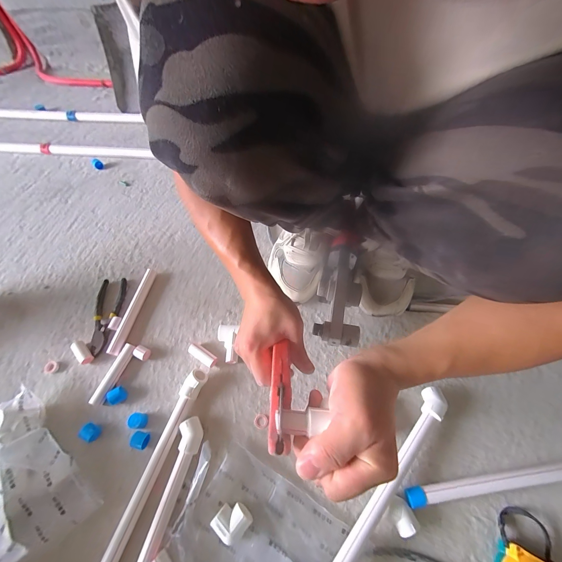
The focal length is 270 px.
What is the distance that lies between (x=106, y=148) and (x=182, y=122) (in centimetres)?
87.5

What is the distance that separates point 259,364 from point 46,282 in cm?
54.6

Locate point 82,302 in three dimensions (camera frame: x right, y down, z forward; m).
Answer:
(-0.403, 0.044, 0.543)

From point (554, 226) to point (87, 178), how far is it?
0.937 metres

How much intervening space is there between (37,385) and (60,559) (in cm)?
25.2

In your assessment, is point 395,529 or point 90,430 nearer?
point 395,529

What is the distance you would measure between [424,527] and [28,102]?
159.9cm

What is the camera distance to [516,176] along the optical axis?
12.4 centimetres

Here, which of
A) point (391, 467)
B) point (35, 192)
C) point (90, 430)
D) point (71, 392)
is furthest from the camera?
point (35, 192)

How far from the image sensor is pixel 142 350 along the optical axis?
0.482 m

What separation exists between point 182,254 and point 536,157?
590 millimetres

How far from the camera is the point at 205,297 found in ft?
1.794

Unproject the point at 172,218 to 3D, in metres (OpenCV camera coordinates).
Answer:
(-0.269, -0.153, 0.659)

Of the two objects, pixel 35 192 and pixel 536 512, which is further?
pixel 35 192

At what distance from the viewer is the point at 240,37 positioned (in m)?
0.131

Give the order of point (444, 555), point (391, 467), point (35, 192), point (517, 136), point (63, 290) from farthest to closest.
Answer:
point (35, 192), point (63, 290), point (444, 555), point (391, 467), point (517, 136)

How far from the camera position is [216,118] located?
146mm

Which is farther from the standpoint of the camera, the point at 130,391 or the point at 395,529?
the point at 130,391

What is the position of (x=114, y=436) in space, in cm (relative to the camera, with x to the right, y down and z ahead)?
(-26.3, 24.6, 42.4)

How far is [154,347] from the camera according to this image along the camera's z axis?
19.52 inches

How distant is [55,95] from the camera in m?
0.978

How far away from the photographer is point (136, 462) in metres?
0.405

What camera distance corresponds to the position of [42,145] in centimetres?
79.1
